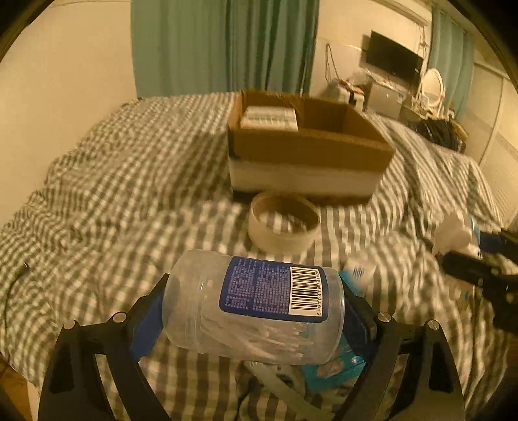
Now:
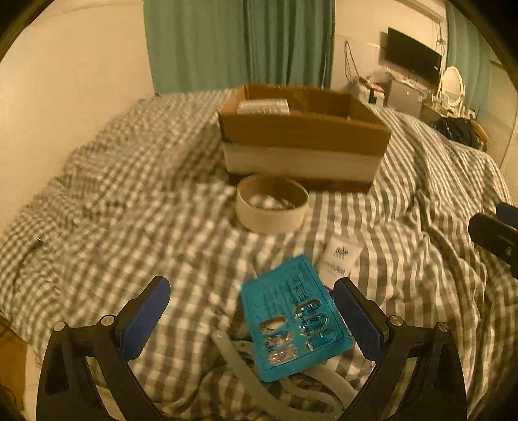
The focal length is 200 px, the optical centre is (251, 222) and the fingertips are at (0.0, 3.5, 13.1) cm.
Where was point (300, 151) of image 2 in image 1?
[307, 168]
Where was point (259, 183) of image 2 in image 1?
[269, 202]
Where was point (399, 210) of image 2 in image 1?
[395, 221]
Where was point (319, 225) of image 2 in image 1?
[330, 243]
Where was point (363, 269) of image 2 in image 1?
[376, 285]
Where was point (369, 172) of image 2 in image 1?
[371, 187]
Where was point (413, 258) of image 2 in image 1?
[415, 268]
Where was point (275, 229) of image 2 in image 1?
[291, 250]
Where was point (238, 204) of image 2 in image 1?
[251, 226]
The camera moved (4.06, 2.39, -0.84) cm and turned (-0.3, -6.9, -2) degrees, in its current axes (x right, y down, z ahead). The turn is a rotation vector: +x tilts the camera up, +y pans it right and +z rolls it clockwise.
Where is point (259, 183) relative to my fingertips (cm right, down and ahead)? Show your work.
Same point in image 1: (269, 202)
Lens distortion: small
Corrected for the turn = (269, 202) rotated by (0.3, 6.9, 2) degrees = (294, 202)
Shift in x = 294 - 259 = 35 px
Pixels from centre = 294 - 251 = 43 px
Depth = (focal length · move right - pixels from centre · move ahead) / shift = (200 · 4.06 - 43 · (-0.84)) / 35 = (812 - (-36.12)) / 35 = 848.12 / 35 = 24.2 cm
Right of the camera = (x - centre x) · depth / focal length = (259 - 251) · 24.2 / 200 = 1.0 cm
Down from the camera = (y - centre y) · depth / focal length = (183 - 222) · 24.2 / 200 = -4.7 cm
From the fingertips = (right, down, depth) - fingertips = (1.0, -4.7, 24.2) - (0.0, 3.5, 13.1) = (1.0, -8.2, 11.1) cm
Is that point where the fingertips would close? no
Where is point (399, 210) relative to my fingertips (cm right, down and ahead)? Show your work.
Same point in image 1: (395, 221)
Lens distortion: too large to triangulate
Depth by eye ≈ 24.3 cm
Right of the camera ≈ 22.6 cm
Down from the camera ≈ -1.8 cm
From the fingertips = (right, down, depth) - fingertips = (22.6, -1.8, 24.3) - (0.0, 3.5, 13.1) = (22.6, -5.3, 11.2) cm
Is that point where the fingertips would close? no
